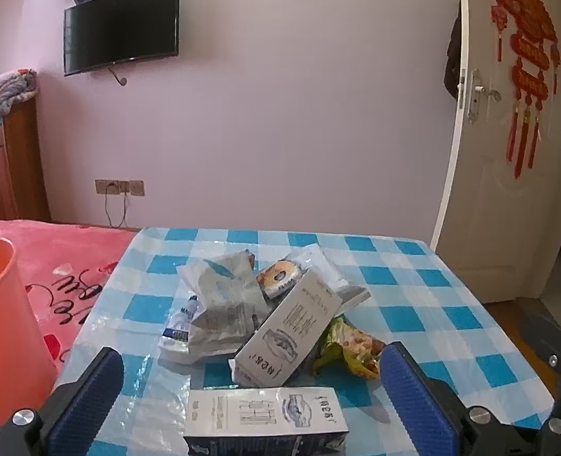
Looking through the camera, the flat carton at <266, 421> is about 21.5 cm away.
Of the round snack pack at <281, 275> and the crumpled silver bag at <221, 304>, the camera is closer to the crumpled silver bag.
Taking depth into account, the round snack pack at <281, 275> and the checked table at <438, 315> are 24.3 cm apart.
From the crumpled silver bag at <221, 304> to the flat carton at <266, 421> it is 12.8 cm.
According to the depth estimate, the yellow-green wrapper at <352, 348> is 29.1 cm from the camera.
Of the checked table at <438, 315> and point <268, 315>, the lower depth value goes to point <268, 315>.
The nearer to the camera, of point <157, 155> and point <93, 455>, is point <93, 455>.
